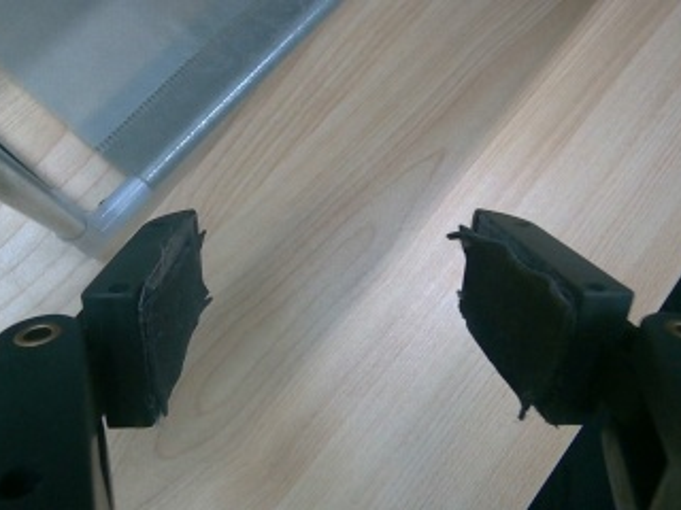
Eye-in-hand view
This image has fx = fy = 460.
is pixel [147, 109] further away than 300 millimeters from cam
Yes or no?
no
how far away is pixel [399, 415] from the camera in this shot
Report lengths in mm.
around 192 millimeters
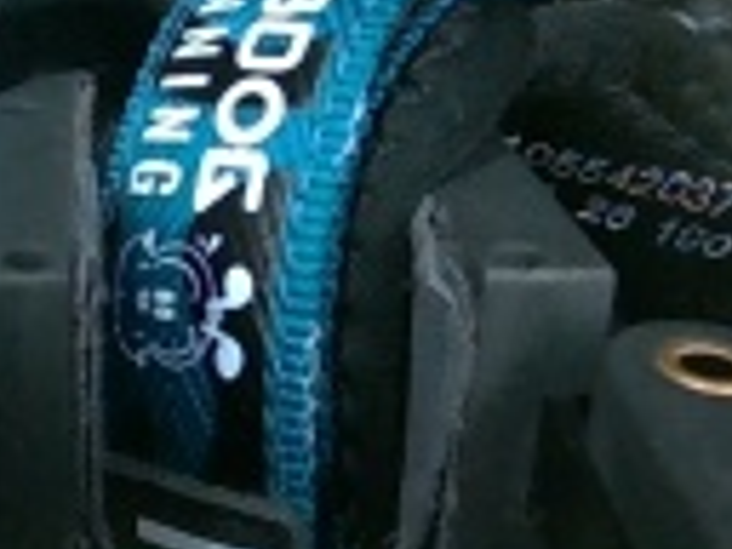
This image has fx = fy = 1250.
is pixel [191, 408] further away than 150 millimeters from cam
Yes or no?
no
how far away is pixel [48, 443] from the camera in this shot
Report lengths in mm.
around 86 millimeters
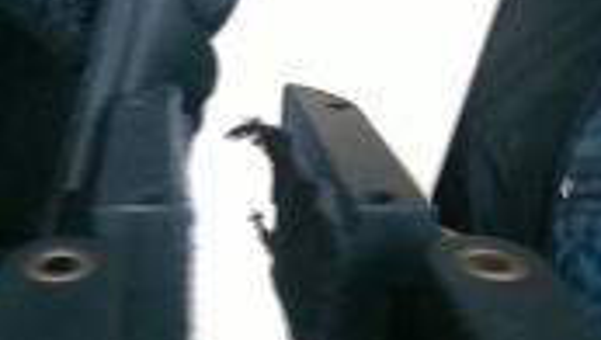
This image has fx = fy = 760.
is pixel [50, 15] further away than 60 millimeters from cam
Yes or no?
yes
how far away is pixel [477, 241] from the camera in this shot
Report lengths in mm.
around 86 millimeters
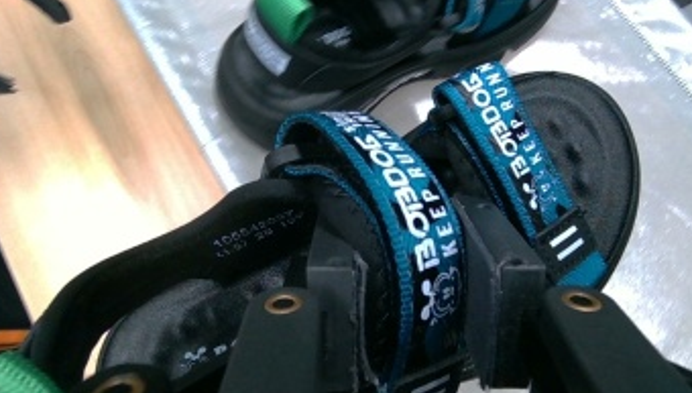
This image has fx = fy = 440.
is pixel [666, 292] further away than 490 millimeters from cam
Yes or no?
no
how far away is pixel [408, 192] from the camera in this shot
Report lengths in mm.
around 78 millimeters
